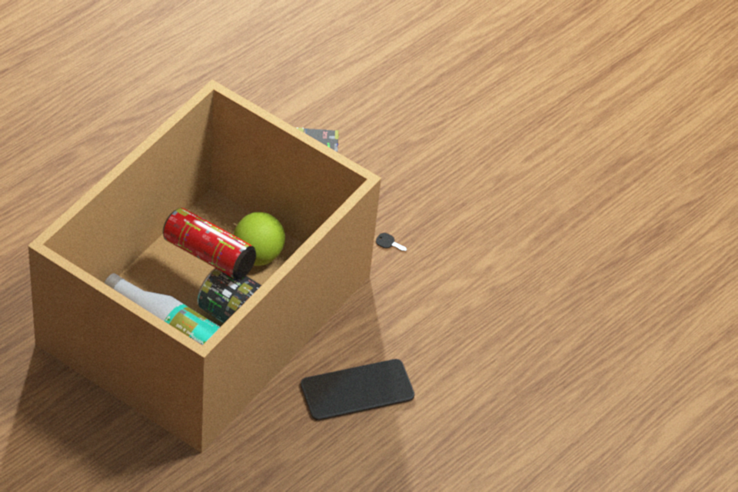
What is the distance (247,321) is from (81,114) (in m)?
0.64

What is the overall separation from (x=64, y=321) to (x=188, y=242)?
0.22 m

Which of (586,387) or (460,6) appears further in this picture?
(460,6)

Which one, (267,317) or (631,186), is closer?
(267,317)

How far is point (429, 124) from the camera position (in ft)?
11.30

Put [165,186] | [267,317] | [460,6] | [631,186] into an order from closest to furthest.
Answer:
1. [267,317]
2. [165,186]
3. [631,186]
4. [460,6]

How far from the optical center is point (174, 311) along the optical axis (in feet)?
10.15

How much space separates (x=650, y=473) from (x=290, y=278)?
57.4 cm

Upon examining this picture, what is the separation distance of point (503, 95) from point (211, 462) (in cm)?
84.3

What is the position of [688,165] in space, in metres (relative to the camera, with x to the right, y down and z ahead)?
(0.499, -0.126, 3.430)

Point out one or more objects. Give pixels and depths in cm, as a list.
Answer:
- key (387, 241): 328.2 cm

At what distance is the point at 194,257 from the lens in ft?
10.62

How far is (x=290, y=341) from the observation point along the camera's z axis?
309.7 centimetres

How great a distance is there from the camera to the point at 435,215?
3.33m

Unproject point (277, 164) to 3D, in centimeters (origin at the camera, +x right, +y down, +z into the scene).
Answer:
(-13.2, -11.9, 317.8)

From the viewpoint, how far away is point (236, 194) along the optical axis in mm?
3293

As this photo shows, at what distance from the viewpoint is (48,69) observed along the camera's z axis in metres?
3.46

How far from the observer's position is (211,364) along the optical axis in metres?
2.88
